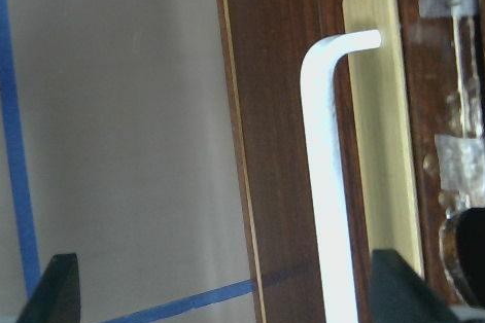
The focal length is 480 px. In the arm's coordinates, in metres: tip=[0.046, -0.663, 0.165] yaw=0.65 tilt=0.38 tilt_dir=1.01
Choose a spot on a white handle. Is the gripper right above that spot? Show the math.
White handle: pixel (317, 71)
Spot straight below the gripper: (117, 183)
Error right in the image ≈ 0.048 m
Error up in the image ≈ 0.065 m
Image right, in the arm's axes = (cos(yaw), sin(yaw)) = (cos(0.65), sin(0.65)) = (0.796, 0.605)
Image up, in the arm's axes = (-sin(yaw), cos(yaw)) = (-0.605, 0.796)
Move = error right × image right + error up × image up = 0.048 × (0.796, 0.605) + 0.065 × (-0.605, 0.796) = (-0.001, 0.081) m
New position = tip + move = (0.046, -0.663) + (-0.001, 0.081) = (0.045, -0.582) m
Length of the move = √((-0.001)² + 0.081²) = 0.081 m
Lined up (within 0.02 m)? 0.081 ≥ 0.02, so no
